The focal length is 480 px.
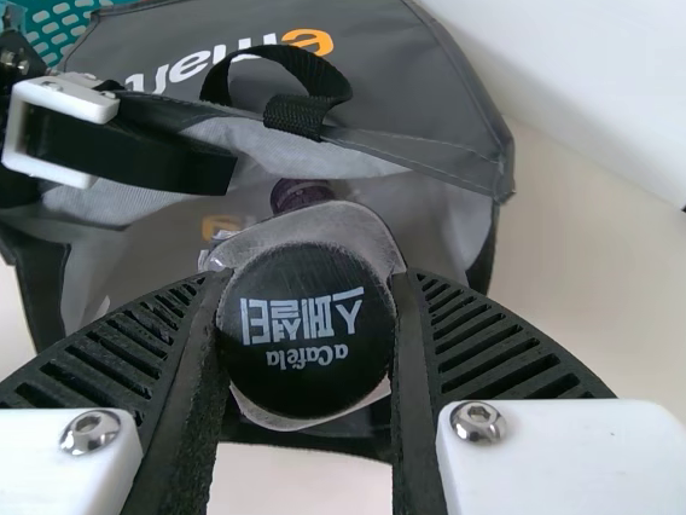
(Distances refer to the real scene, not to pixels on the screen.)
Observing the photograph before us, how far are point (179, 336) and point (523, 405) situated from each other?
0.062m

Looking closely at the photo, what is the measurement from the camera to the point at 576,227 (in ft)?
1.375

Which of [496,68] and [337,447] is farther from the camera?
[496,68]

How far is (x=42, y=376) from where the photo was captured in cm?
7.8

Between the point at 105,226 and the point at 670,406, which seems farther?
the point at 670,406

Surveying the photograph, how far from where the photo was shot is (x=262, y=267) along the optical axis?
0.095 meters

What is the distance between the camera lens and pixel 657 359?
1.184 ft

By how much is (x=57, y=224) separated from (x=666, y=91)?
1.369 feet

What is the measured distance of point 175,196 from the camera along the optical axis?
0.243 metres

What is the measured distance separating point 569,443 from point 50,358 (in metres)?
0.082

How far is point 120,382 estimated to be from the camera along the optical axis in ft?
0.266

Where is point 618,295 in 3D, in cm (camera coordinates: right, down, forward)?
(22.7, 3.1, 38.7)

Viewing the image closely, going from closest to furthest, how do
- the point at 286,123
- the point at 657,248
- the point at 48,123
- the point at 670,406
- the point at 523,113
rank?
the point at 48,123 < the point at 286,123 < the point at 670,406 < the point at 657,248 < the point at 523,113

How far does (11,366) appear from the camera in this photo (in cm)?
43.9

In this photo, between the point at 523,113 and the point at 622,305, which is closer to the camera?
the point at 622,305

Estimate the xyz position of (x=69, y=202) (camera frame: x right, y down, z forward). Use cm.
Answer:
(-14.2, -2.8, 24.4)

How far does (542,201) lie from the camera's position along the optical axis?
0.436 m

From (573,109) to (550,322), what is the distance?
192 millimetres

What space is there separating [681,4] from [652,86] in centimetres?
6.5

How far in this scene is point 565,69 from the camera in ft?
1.295

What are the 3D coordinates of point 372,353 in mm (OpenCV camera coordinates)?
(6, 19, 95)

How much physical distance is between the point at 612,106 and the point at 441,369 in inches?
15.59

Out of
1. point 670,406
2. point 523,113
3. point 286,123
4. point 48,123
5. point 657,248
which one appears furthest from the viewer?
point 523,113
